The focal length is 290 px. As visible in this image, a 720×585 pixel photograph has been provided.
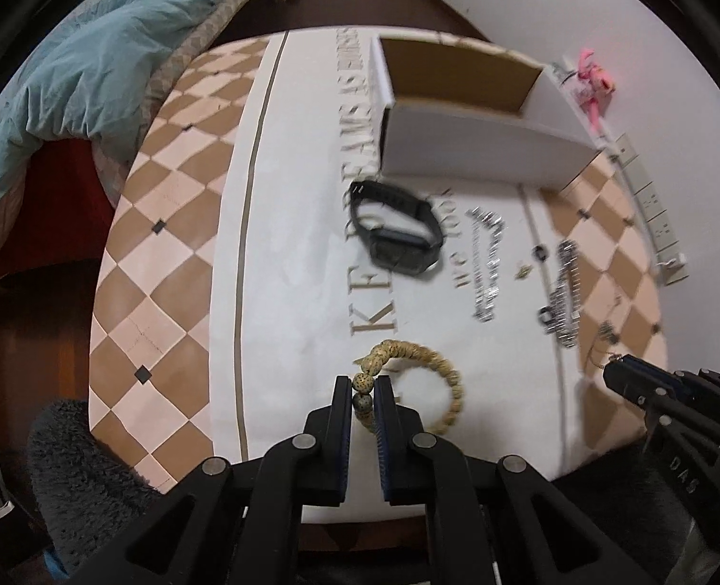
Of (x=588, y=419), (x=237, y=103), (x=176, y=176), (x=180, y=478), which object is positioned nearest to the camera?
(x=180, y=478)

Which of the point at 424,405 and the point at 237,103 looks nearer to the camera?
the point at 424,405

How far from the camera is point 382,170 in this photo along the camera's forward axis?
0.21m

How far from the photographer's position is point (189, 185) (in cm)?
20.8

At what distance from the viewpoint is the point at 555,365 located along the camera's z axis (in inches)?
6.96

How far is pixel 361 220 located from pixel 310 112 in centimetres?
13.4

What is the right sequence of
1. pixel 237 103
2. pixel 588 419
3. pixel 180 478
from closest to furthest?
pixel 180 478
pixel 588 419
pixel 237 103

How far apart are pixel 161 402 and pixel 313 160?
21.4 centimetres

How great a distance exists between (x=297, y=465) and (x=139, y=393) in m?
0.17

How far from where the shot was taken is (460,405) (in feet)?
0.55

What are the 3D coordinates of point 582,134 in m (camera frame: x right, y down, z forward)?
(0.216, -0.159, 0.193)

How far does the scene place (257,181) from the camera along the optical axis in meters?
0.21

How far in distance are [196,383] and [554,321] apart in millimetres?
260

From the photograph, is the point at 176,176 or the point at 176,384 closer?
the point at 176,384

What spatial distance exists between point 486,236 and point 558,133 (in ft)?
0.36

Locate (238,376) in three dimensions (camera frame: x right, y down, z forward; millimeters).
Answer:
(-76, 52, 167)

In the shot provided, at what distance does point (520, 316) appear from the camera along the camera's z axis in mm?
186

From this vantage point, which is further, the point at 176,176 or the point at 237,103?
the point at 237,103

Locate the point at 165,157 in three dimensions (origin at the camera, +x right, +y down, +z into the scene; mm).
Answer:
(-190, -135, 218)

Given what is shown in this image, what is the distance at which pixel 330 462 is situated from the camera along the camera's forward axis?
67 millimetres

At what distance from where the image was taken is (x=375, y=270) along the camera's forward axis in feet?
0.63

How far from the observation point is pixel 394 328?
180mm

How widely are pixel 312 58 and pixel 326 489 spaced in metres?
0.40
